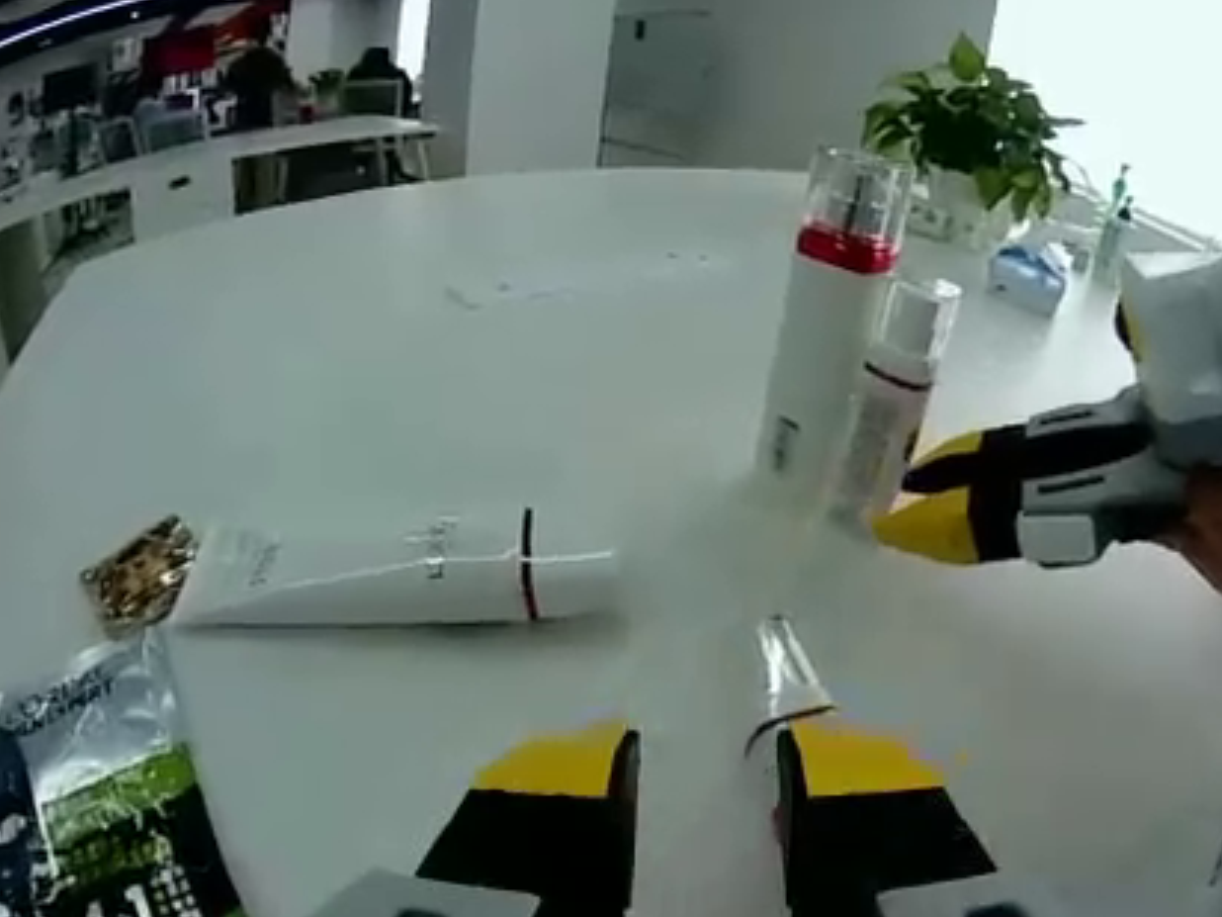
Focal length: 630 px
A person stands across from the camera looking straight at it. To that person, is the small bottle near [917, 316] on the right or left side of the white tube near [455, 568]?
Left.
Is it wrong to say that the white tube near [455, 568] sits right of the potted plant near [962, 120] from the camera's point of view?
Yes.
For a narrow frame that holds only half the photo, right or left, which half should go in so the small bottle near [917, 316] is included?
Right.
